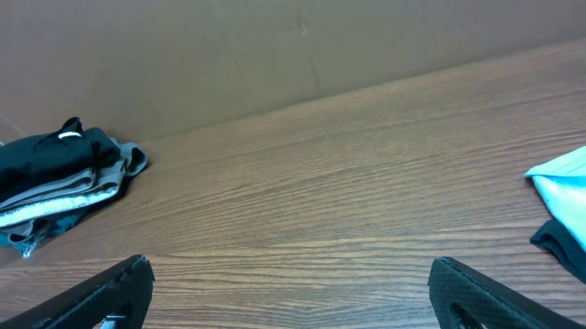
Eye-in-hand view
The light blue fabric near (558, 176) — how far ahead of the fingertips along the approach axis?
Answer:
roughly 17.3 cm
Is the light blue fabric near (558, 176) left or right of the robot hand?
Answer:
right
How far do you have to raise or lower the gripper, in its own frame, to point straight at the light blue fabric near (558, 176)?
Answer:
down by 5.4 cm
